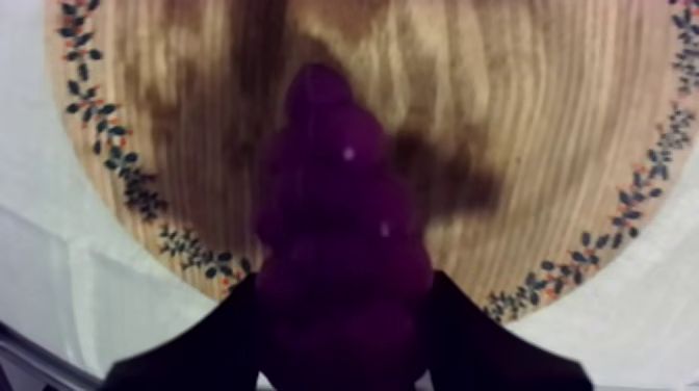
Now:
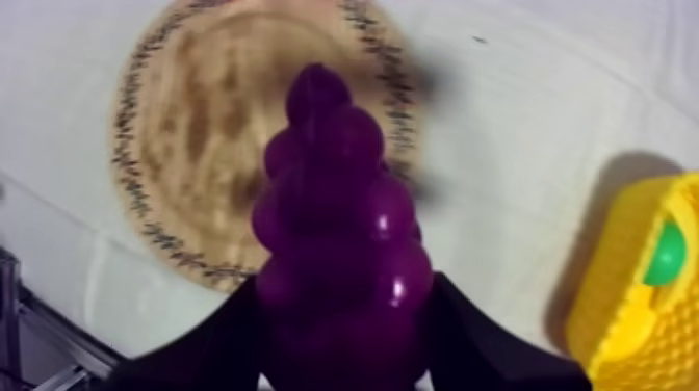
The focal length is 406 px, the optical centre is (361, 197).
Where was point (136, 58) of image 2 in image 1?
out of view
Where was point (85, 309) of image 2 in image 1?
[83, 351]
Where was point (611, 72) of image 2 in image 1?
out of view
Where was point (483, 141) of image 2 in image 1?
out of view
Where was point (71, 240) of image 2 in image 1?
[30, 255]
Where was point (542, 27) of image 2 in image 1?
out of view
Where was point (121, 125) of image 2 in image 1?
[72, 31]
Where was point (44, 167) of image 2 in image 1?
out of view
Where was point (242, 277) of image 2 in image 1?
hidden
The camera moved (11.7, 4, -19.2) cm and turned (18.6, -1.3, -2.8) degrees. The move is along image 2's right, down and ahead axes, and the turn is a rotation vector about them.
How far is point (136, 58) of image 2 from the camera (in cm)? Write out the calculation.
Same point in image 1: out of view, so can't triangulate
Depth ≈ 34.8 cm
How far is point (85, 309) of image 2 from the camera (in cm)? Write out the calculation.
Same point in image 1: (83, 351)
Lens distortion: too large to triangulate
Depth ≈ 38.2 cm
